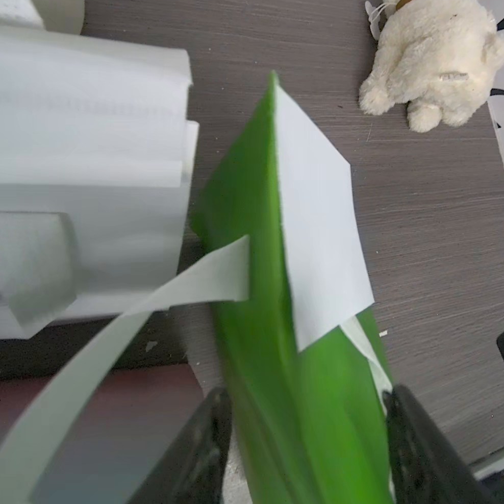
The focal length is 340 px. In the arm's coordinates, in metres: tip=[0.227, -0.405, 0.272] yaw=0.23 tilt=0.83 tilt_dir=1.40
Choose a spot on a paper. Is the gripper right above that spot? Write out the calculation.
Paper: at (26, 249)
Spot straight below the gripper: (197, 345)
Gap right in the image ≈ -0.089 m
Gap up in the image ≈ 0.046 m
Image right, in the arm's axes = (cos(yaw), sin(yaw)) = (cos(0.23), sin(0.23)) = (0.974, 0.228)
Image up, in the arm's axes = (-sin(yaw), cos(yaw)) = (-0.228, 0.974)
Move = gap right × image right + gap up × image up = -0.089 × (0.974, 0.228) + 0.046 × (-0.228, 0.974) = (-0.097, 0.025) m
Goal = tip + move = (0.227, -0.405) + (-0.097, 0.025) = (0.130, -0.380) m
Distance to move = √((-0.097)² + 0.025²) = 0.100 m
Lined up (within 0.02 m)? 0.100 ≥ 0.02, so no
